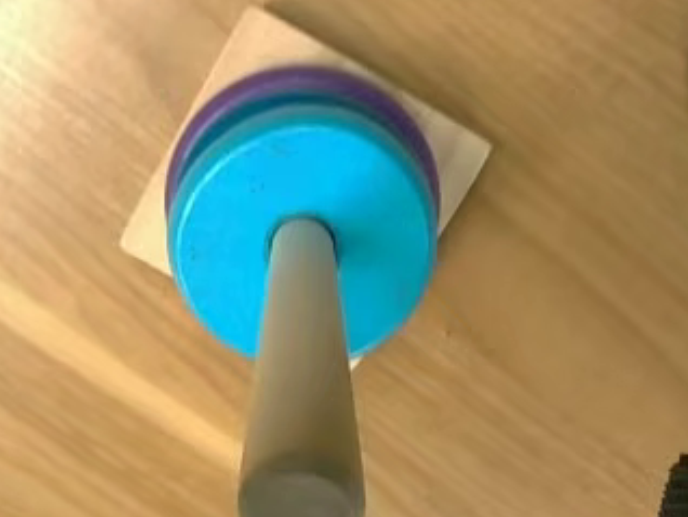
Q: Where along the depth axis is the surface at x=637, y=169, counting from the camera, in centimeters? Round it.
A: 27 cm
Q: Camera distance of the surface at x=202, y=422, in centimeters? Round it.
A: 29 cm
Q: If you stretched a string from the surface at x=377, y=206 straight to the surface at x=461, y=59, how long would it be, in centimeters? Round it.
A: 9 cm
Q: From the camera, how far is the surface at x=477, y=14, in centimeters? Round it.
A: 26 cm
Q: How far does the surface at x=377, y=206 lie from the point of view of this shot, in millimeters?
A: 193 mm
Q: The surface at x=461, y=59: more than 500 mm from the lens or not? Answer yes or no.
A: no
